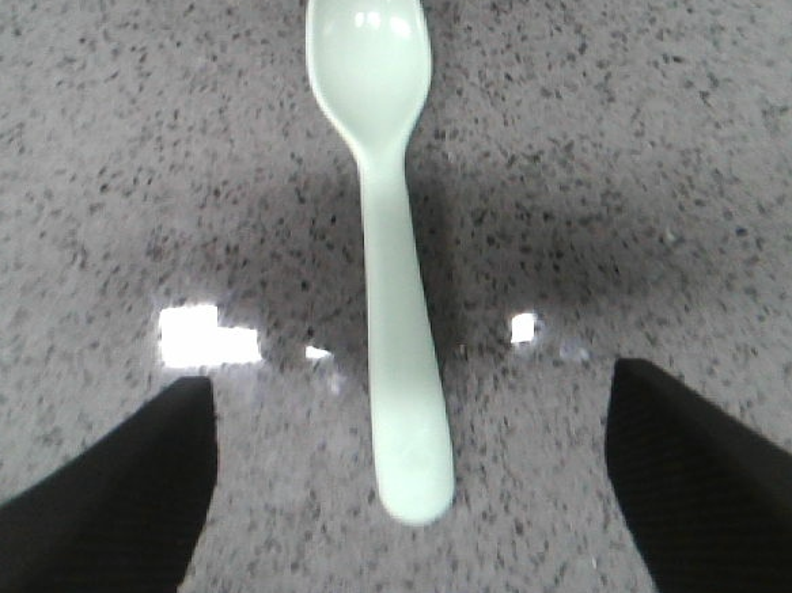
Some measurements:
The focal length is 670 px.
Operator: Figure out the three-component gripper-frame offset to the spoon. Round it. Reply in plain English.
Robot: The spoon is 0.01 m to the left, 0.06 m up and 0.08 m forward.
